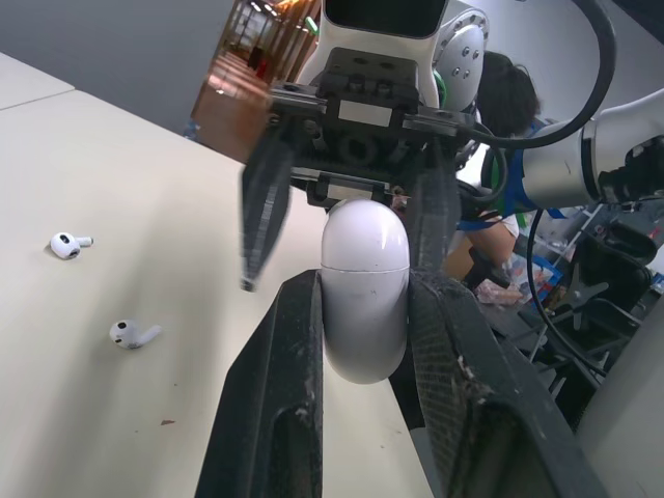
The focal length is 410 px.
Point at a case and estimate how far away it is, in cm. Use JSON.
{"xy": [361, 291], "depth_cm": 8.7}
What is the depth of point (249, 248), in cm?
11.8
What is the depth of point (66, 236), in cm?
27.0
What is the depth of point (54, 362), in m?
0.201
